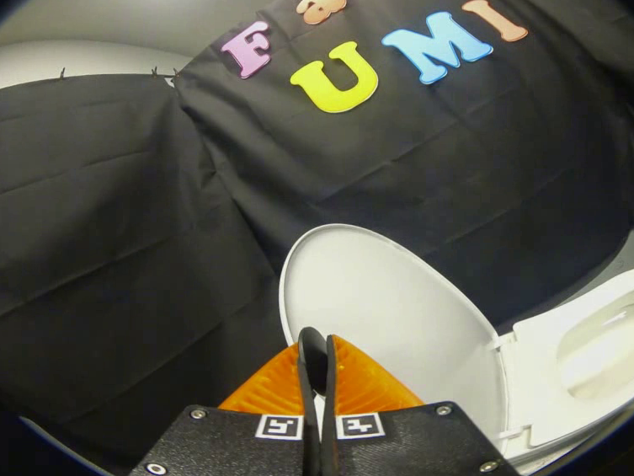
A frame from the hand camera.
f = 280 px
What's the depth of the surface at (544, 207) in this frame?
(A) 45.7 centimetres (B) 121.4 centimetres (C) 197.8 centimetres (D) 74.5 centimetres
D
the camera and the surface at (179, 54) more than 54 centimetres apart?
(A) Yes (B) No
A
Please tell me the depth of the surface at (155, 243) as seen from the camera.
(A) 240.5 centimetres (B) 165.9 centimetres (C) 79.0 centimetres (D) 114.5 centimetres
C
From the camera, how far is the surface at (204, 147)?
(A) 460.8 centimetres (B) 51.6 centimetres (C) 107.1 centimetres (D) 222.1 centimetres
C
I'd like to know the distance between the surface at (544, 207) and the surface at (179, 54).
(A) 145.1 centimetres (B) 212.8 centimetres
B
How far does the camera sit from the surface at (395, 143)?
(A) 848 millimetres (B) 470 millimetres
A
